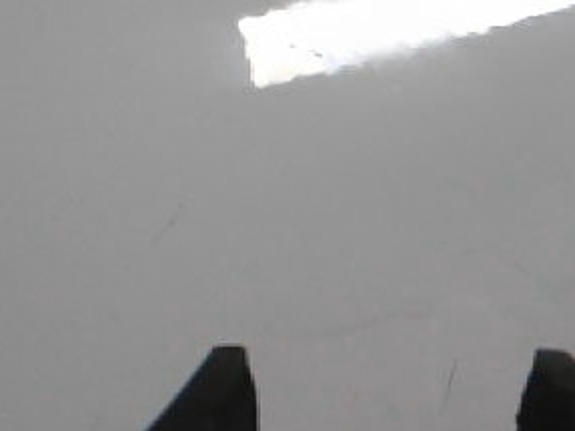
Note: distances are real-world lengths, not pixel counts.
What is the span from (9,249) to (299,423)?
0.355 feet

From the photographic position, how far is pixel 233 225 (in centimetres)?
32.8

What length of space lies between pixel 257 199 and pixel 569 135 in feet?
0.360

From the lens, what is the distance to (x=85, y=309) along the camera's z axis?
1.057 ft

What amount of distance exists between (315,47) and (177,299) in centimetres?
10.0

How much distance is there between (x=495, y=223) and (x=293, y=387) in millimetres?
85

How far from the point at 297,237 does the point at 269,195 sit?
17 millimetres

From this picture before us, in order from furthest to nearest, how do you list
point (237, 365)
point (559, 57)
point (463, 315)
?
point (559, 57) > point (463, 315) > point (237, 365)

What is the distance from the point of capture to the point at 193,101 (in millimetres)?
342

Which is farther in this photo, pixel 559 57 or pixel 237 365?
pixel 559 57

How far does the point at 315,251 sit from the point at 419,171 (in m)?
0.045

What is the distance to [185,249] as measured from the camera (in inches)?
12.86

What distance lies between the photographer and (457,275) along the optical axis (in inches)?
12.60

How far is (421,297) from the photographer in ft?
1.044

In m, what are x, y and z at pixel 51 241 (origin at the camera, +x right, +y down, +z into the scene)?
(-0.075, 0.008, 0.329)

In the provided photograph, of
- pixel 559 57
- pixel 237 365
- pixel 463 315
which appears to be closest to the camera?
pixel 237 365

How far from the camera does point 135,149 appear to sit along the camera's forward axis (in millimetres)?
338

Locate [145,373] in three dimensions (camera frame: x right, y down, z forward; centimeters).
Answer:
(-4.3, 4.8, 31.5)

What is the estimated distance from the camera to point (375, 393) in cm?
31.0

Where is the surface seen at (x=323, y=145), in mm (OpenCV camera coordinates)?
(12, -24, 336)

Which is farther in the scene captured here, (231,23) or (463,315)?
(231,23)

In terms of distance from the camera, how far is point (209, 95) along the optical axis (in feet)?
1.124
